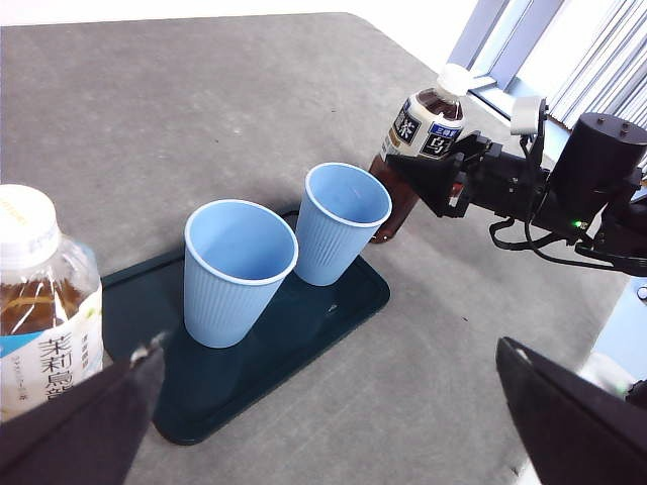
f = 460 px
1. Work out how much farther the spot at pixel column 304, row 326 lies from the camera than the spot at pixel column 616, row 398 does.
34.9 centimetres
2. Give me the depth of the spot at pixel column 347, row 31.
98.3 centimetres
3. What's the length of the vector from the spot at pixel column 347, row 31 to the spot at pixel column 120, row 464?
101.7 centimetres
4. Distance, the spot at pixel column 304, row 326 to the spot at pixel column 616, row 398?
36.1 centimetres
